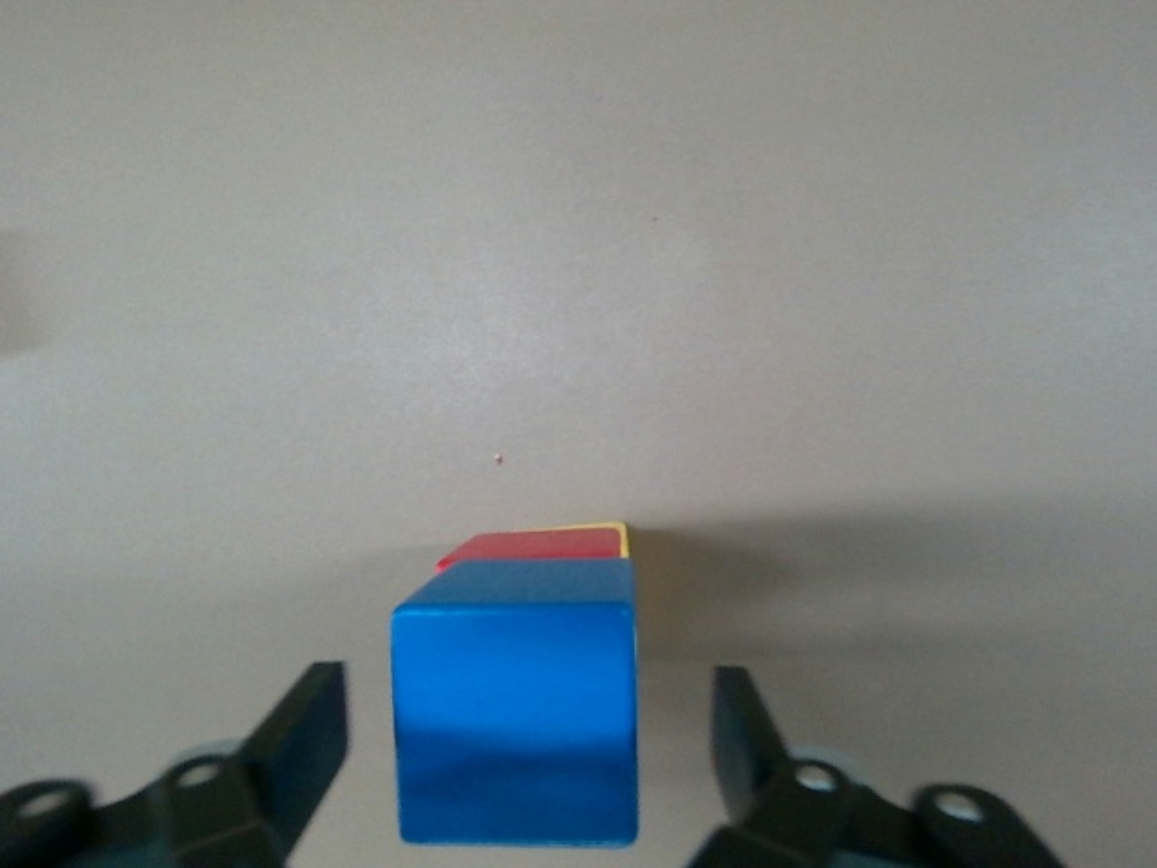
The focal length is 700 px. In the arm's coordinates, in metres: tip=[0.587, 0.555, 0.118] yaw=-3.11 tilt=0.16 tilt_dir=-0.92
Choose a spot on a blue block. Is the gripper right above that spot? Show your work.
Blue block: at (512, 651)
Where the gripper would land: (537, 691)
Offset right in the image ≈ 0.000 m
Offset up in the image ≈ 0.017 m
Image right, in the arm's axes = (cos(yaw), sin(yaw)) = (cos(-3.11), sin(-3.11)) = (-1.000, -0.032)
Image up, in the arm's axes = (-sin(yaw), cos(yaw)) = (0.032, -1.000)
Move = offset right × image right + offset up × image up = 0.000 × (-1.000, -0.032) + 0.017 × (0.032, -1.000) = (0.001, -0.017) m
Target = tip + move = (0.587, 0.555) + (0.001, -0.017) = (0.588, 0.538) m
Distance to move = √(0.001² + (-0.017)²) = 0.017 m
Lined up (within 0.02 m)? 0.017 < 0.02, so yes
